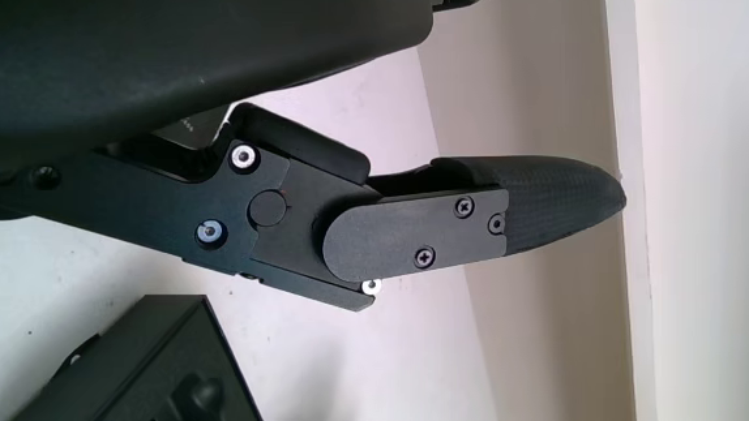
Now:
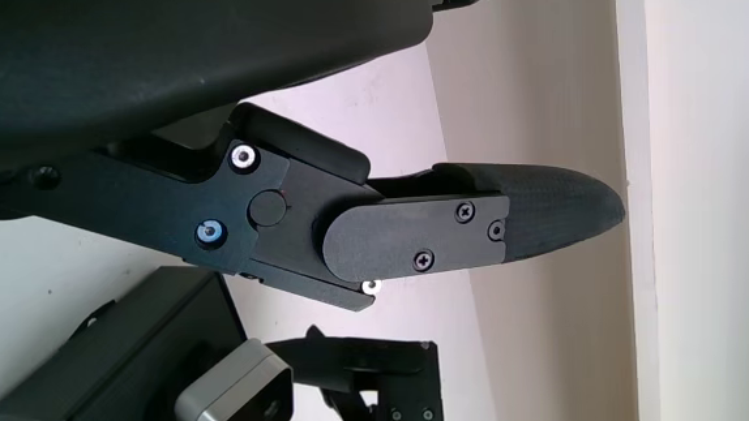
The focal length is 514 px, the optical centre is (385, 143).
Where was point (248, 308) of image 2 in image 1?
[239, 327]
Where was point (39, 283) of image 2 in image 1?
[17, 324]
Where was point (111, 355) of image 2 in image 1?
[95, 397]
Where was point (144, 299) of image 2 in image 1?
[129, 331]
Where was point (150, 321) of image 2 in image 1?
[136, 357]
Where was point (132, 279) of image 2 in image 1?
[117, 310]
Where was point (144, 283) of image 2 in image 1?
[129, 313]
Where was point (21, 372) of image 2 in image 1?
[1, 419]
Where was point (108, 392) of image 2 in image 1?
out of view
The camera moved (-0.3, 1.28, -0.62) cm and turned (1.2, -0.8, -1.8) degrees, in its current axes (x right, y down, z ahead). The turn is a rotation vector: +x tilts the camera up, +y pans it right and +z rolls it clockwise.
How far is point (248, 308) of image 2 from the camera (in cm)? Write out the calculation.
Match in image 1: (239, 327)
Lens distortion: small
Without the rotation = (239, 327) rotated by (-1.2, 0.8, 1.8) degrees = (240, 334)
Shift in y = 334 - 308 = 26 px
Pixels from centre = 334 - 143 = 191 px
Depth = (focal length * move down - pixels from centre * move ahead) / shift = (514 * 1.28 - 191 * (-0.62)) / 26 = (657.92 - (-118.42)) / 26 = 776.34 / 26 = 29.9 cm
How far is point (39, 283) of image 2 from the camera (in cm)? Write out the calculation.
Match in image 1: (17, 324)
Lens distortion: small
Without the rotation = (17, 324) rotated by (-1.2, 0.8, 1.8) degrees = (19, 323)
Shift in y = 323 - 283 = 40 px
Pixels from centre = 323 - 143 = 180 px
Depth = (focal length * move down - pixels from centre * move ahead) / shift = (514 * 1.28 - 180 * (-0.62)) / 40 = (657.92 - (-111.6)) / 40 = 769.52 / 40 = 19.2 cm
